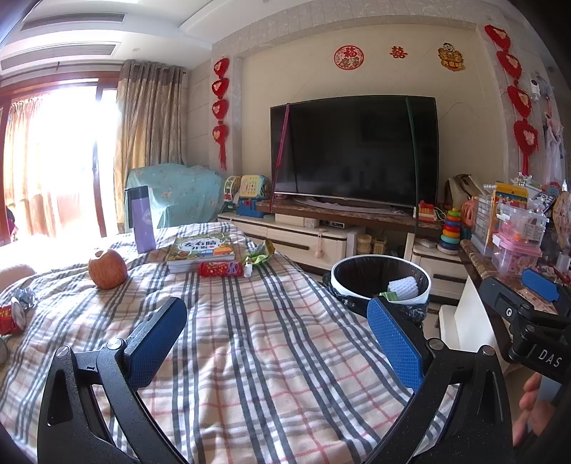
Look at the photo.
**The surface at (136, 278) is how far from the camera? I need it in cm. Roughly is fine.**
Estimated at 40 cm.

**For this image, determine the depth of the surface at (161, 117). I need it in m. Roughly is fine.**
The surface at (161, 117) sits about 2.15 m away.

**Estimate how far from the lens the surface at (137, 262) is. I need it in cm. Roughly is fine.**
The depth is 47 cm.

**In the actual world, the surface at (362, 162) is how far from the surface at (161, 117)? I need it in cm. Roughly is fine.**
Roughly 235 cm.

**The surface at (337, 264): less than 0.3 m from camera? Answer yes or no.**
No.

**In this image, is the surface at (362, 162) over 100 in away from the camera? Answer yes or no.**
No.

